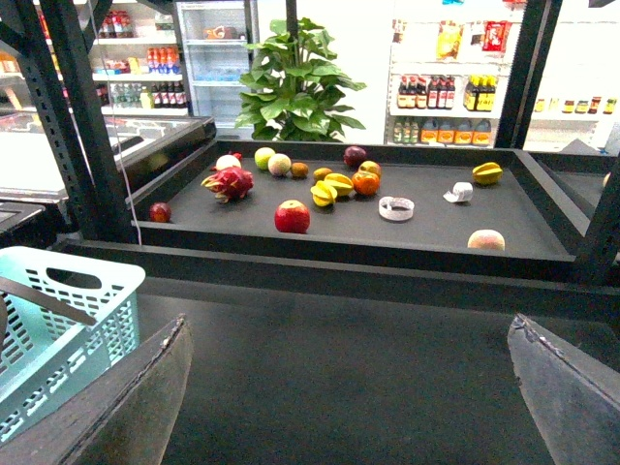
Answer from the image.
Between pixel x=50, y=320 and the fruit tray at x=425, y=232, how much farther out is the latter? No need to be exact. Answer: 0.4 m
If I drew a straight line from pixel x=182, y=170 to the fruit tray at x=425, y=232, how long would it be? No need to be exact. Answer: 0.8 m
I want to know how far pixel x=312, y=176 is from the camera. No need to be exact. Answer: 1.4 m
